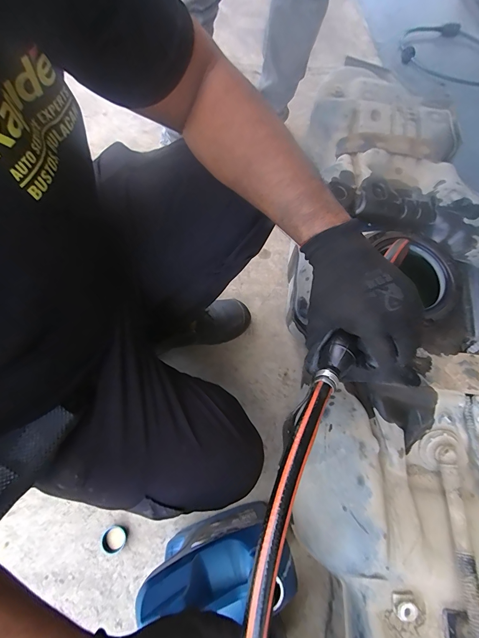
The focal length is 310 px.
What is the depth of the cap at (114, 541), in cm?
60.0
